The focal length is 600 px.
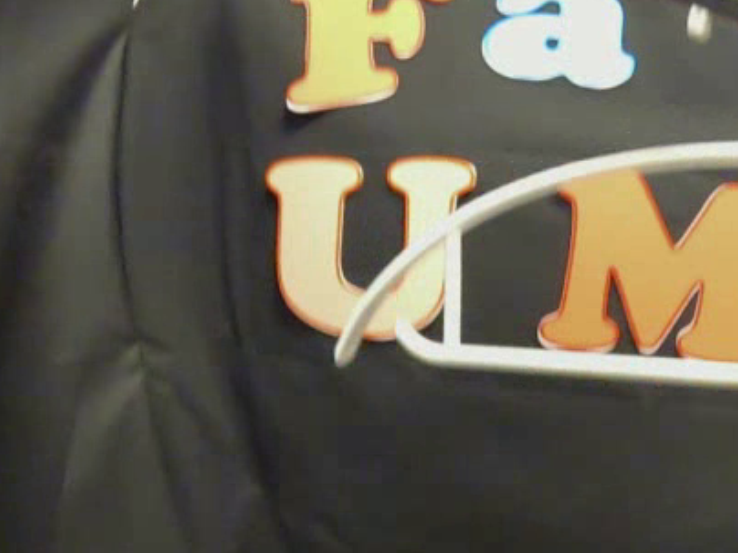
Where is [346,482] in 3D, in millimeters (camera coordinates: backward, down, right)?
(-984, 414, -48)

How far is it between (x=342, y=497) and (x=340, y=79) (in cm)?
84.1

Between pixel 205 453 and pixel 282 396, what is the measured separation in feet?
0.686

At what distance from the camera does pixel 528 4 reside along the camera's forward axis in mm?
903

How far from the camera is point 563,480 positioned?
87.1 cm

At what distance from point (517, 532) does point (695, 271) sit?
58.9 centimetres

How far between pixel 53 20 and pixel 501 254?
36.58 inches

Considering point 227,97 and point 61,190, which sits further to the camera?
point 227,97

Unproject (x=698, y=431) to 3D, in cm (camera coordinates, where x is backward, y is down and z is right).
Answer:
(-80.6, 26.8, 53.4)

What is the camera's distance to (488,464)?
908 mm

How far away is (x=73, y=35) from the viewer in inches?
35.13

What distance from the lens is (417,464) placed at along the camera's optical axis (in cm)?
94.5

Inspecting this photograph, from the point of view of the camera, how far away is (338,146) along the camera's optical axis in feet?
3.160

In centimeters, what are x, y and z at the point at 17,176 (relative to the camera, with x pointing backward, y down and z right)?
(-80.3, -21.1, -55.9)

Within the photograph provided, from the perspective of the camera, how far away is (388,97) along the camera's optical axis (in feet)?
3.106

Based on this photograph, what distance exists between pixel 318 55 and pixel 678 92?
1.994 ft

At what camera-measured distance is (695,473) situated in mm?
806

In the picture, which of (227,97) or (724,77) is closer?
(724,77)

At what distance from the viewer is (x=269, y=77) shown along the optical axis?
3.278 feet

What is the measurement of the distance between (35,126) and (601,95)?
91.3cm
